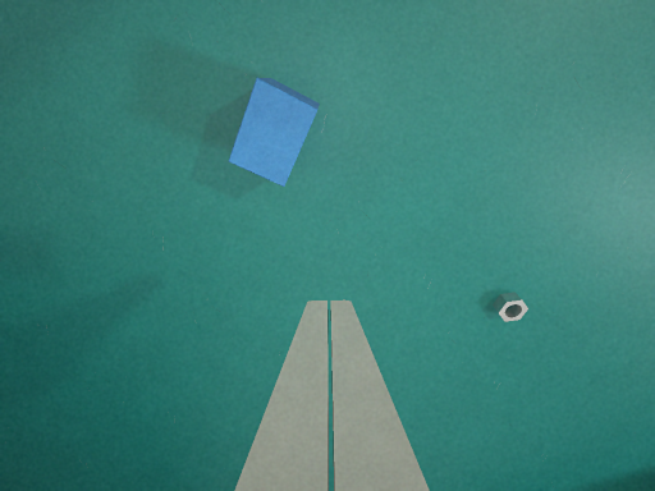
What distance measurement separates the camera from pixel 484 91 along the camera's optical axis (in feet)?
0.795

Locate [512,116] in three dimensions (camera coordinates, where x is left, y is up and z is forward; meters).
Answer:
(-0.146, 0.101, 0.251)

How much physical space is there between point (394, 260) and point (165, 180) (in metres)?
0.219

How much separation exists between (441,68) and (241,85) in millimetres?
150

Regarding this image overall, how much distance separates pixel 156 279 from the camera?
1.050 ft

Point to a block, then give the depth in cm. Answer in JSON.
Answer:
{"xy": [273, 131], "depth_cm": 19.9}

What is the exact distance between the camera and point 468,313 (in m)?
0.341

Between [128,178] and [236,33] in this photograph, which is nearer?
[236,33]

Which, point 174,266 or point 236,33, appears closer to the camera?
point 236,33

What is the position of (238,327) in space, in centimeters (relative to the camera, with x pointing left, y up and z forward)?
(9.8, -9.1, 34.9)

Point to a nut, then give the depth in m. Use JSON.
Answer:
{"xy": [512, 311], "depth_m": 0.332}

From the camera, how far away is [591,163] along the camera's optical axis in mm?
267

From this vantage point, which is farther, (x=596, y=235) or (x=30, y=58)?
(x=596, y=235)

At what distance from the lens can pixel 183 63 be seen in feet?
0.765

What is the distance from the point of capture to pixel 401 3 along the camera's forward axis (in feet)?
0.712

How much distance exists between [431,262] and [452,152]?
106mm

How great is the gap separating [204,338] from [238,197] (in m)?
0.175

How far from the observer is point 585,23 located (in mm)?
223

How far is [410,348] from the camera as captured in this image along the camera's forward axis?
364mm
